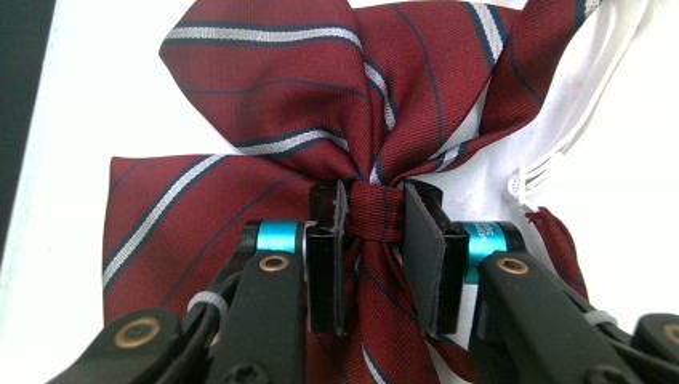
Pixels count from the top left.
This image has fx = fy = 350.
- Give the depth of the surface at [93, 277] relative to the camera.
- 4.9 inches
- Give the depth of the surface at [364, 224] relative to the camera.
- 3.6 inches
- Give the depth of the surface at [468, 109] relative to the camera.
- 3.9 inches
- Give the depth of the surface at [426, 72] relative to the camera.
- 4.0 inches
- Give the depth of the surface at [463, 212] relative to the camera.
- 4.3 inches
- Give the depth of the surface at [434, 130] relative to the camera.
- 3.9 inches
